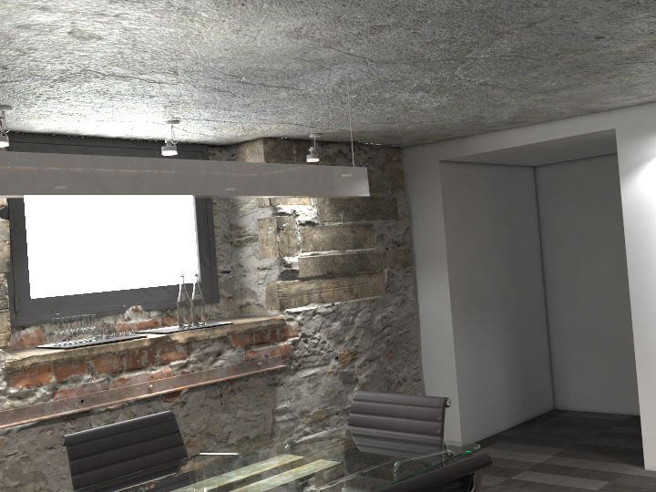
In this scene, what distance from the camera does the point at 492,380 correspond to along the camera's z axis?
5960 millimetres

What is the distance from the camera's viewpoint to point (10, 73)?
2922mm

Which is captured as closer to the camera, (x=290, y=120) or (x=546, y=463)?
(x=290, y=120)

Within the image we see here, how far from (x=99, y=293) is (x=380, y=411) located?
1.87 m

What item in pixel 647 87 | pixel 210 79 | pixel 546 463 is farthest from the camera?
pixel 546 463

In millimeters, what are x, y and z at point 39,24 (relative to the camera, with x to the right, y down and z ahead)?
(-842, -649, 2383)

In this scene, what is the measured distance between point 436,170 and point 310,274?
129 centimetres

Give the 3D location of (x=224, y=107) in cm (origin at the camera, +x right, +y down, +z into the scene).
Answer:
(-49, -66, 386)

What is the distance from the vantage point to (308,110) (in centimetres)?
408

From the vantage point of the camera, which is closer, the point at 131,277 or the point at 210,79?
the point at 210,79

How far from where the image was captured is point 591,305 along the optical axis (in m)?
6.35

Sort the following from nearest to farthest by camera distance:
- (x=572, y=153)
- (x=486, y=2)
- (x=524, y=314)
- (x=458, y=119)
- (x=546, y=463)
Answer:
(x=486, y=2)
(x=458, y=119)
(x=546, y=463)
(x=572, y=153)
(x=524, y=314)

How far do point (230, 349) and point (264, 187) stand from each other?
1981 mm

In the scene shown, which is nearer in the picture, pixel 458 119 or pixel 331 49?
pixel 331 49

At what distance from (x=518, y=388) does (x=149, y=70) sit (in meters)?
4.23

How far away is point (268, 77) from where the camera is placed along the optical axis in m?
3.29

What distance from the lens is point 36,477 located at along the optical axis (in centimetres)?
368

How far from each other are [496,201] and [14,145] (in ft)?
11.6

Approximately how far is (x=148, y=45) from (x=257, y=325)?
89.9 inches

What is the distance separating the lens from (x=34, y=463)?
3.67 meters

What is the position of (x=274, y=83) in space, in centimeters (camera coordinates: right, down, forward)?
(-22, -68, 340)

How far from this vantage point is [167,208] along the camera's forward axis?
15.6 ft

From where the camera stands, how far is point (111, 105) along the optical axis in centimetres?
361
